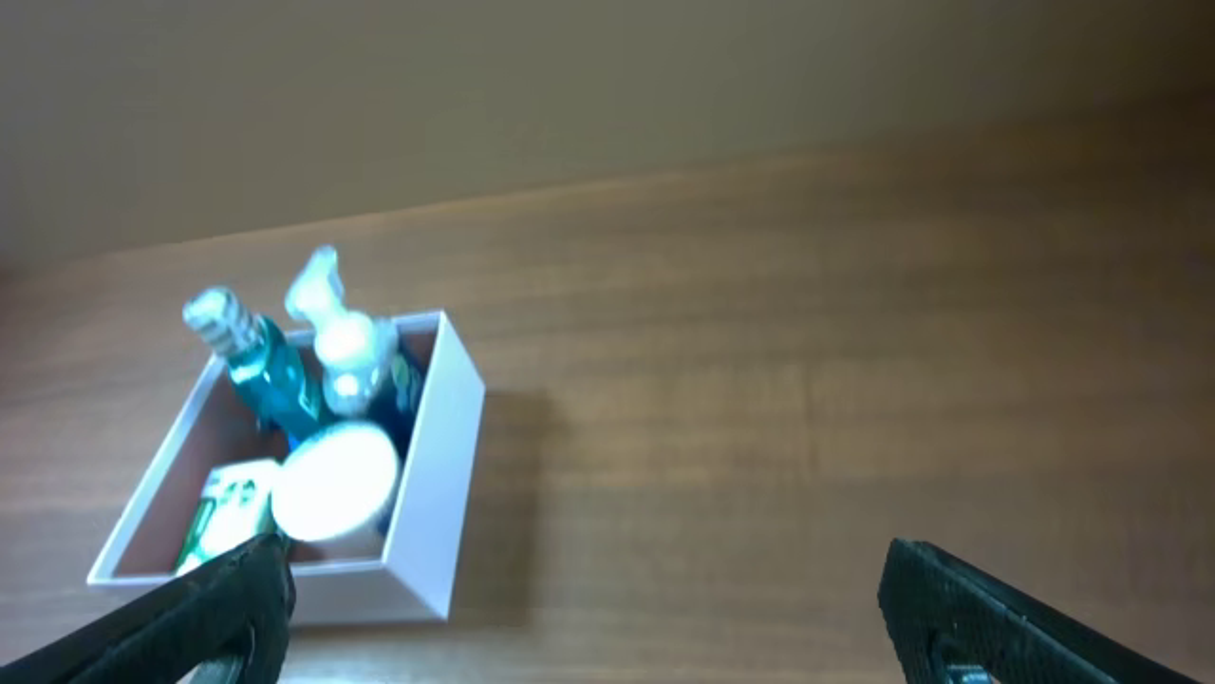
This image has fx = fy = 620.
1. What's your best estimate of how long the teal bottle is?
11.5 cm
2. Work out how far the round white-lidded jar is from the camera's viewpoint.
38.2 cm
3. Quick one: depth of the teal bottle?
39.6 cm
